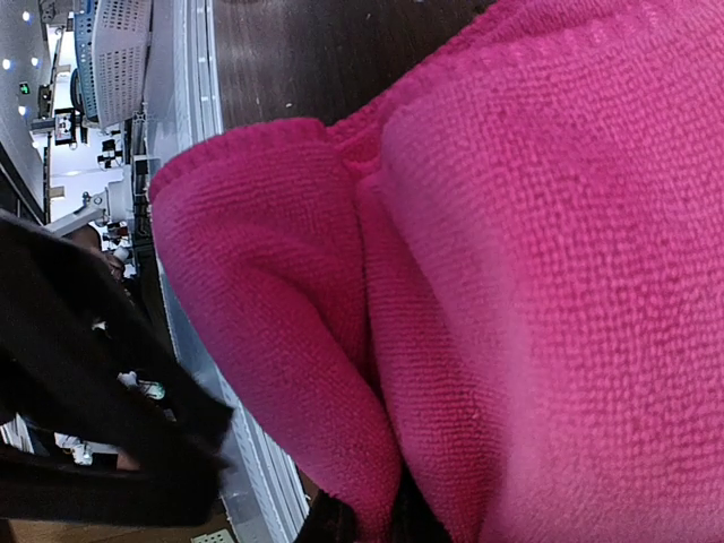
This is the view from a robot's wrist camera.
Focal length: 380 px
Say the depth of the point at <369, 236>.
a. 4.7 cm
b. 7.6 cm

b.

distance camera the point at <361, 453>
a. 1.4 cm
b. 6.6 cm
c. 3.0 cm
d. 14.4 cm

b.

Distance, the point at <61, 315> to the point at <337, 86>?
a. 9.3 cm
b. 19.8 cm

a.

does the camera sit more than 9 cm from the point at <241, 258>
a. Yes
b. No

b.

